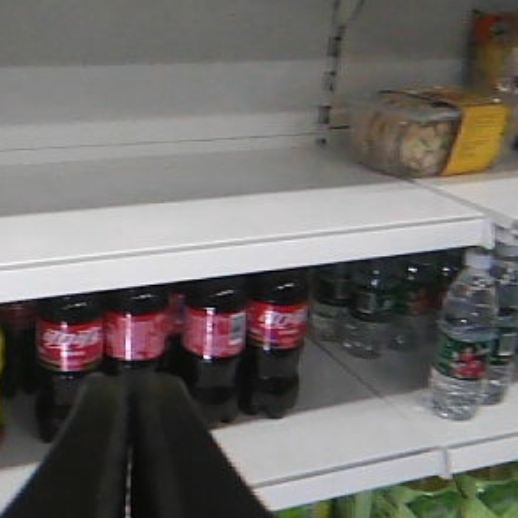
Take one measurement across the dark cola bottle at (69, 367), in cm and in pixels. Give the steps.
True span ≈ 6.9 cm
Endpoints: (38, 367), (98, 367)
Span in pixels = 98 - 38 = 60 px
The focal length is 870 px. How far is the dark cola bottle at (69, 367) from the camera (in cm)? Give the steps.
Depth = focal length × true span / span in pixels = 870 × 6.9 / 60 = 100.0 cm
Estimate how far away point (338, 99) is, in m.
1.255
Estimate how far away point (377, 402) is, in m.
1.173
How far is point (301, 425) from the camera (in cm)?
110.9
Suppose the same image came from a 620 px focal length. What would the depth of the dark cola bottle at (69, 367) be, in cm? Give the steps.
Depth = focal length × true span / span in pixels = 620 × 6.9 / 60 = 71.3 cm
